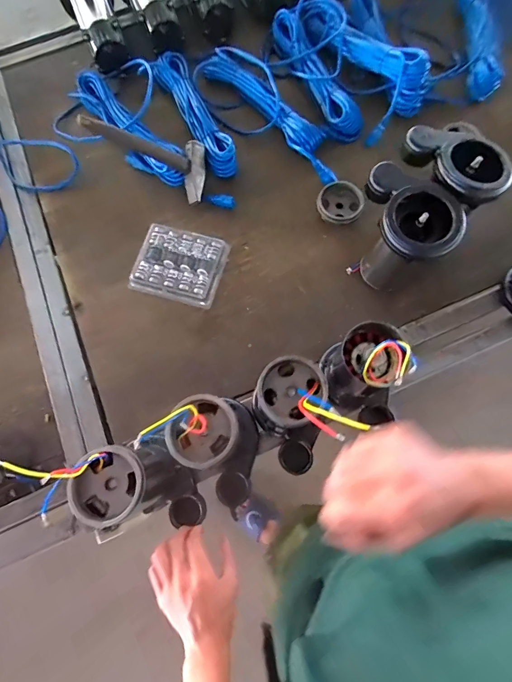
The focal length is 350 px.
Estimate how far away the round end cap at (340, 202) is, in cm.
71.8
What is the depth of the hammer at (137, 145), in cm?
67.7
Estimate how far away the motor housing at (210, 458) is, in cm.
51.2
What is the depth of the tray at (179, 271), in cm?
69.5
